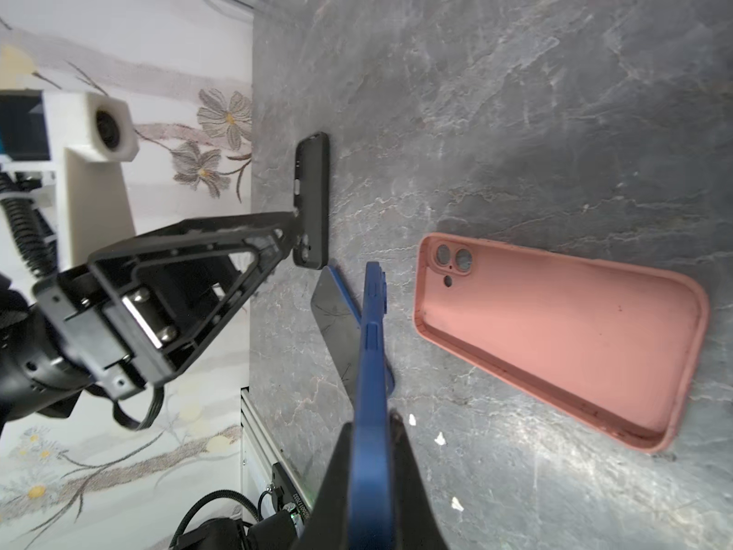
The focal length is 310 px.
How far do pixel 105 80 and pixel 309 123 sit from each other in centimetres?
37.2

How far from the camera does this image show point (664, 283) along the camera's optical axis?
130 millimetres

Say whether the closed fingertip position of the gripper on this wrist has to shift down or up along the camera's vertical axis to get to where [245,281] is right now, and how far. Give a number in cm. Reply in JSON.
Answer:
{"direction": "up", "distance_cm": 4.4}

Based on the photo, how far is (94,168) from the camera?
0.167 metres

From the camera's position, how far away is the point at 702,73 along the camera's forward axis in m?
0.117

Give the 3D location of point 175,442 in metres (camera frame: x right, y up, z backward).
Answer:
(-0.378, -0.310, -0.635)

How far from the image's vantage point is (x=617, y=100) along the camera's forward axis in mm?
139

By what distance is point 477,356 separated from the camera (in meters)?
0.206

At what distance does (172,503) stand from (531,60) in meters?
0.873

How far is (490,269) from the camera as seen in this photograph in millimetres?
196

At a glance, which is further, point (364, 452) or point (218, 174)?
point (218, 174)

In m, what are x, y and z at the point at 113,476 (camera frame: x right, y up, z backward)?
(-0.456, -0.340, -0.584)

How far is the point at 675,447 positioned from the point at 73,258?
292 mm

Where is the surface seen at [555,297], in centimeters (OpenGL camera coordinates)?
(10.1, -1.1, -16.5)

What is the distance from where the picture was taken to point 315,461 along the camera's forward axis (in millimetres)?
417

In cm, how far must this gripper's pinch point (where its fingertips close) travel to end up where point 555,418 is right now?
12.8

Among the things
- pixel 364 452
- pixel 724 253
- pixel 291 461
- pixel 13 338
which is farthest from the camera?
pixel 291 461

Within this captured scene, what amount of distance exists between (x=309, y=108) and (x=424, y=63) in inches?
7.86

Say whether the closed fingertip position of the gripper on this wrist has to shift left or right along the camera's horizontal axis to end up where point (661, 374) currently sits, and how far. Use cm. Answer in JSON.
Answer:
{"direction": "right", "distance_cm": 12.6}

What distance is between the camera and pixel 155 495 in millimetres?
631

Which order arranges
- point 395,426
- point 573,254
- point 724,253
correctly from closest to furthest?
point 395,426 < point 724,253 < point 573,254

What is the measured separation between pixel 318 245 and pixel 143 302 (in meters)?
0.229

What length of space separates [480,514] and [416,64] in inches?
12.15

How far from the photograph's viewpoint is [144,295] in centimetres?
15.0

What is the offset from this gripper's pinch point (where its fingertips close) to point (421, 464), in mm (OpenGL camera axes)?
(44, -96, -161)

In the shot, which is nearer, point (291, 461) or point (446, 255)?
point (446, 255)

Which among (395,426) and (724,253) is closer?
(395,426)
